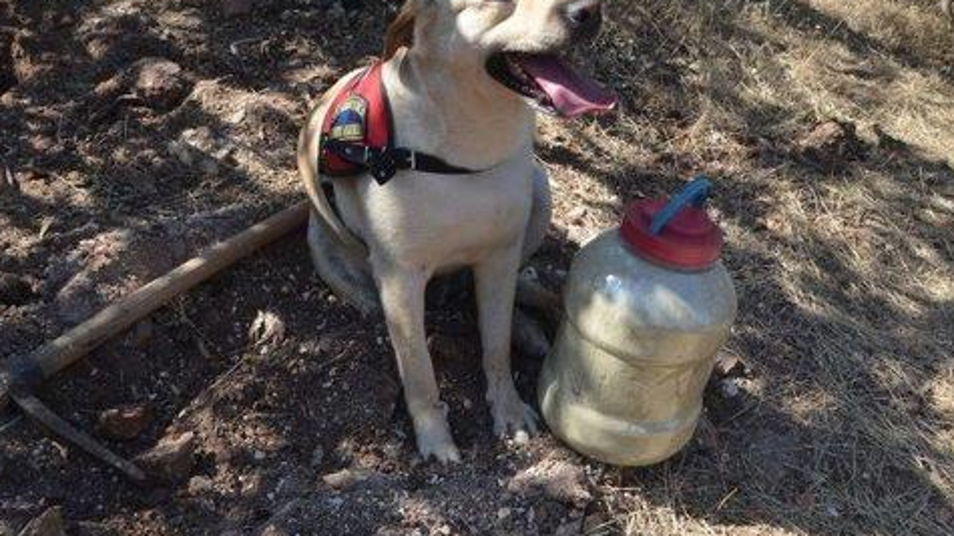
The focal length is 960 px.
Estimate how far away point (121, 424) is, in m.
2.533
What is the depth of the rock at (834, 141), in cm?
404.7
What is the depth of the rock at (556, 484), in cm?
256.6
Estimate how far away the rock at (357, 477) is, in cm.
253.9
